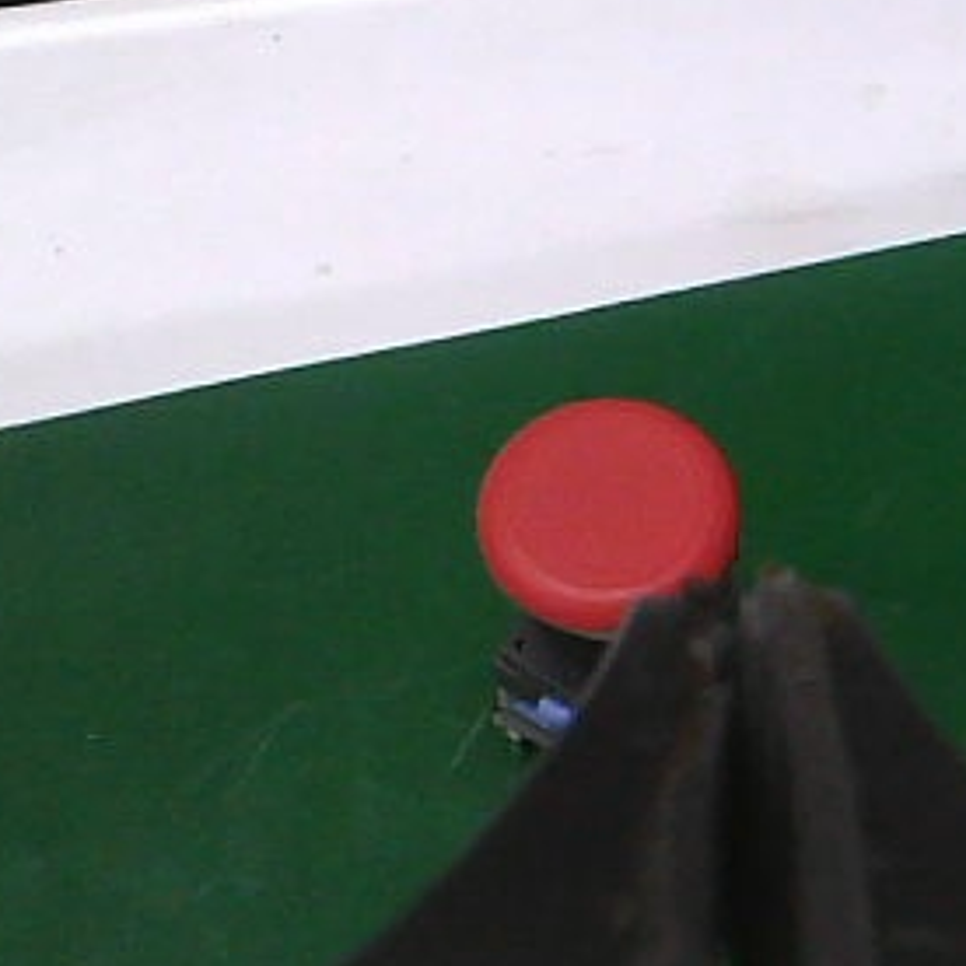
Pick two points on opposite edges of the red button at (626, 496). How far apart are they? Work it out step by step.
Actual size: about 3.8 cm
Opposite edges: (492, 566), (719, 449)
Apparent size = sqrt((719 - 492)^2 + (566 - 449)^2) = 255 px
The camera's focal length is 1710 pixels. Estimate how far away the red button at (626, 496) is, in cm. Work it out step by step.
Depth = focal length * actual size / apparent size = 1710 * 3.8 / 255 = 25.5 cm
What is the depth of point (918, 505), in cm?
33.1
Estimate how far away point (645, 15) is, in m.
0.50
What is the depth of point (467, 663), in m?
0.31
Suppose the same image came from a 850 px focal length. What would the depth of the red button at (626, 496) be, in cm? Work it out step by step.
Depth = focal length * actual size / apparent size = 850 * 3.8 / 255 = 12.7 cm
